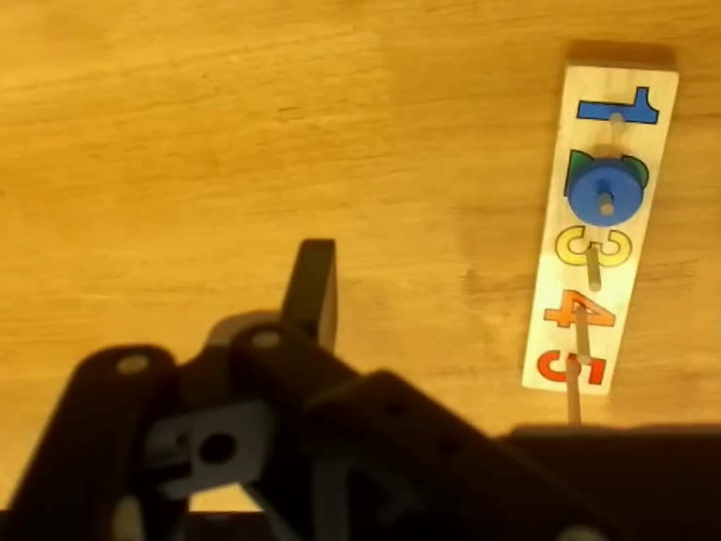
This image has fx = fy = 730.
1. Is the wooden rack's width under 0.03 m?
no
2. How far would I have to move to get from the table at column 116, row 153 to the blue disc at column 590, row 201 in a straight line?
approximately 0.274 m
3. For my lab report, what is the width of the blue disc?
approximately 0.036 m
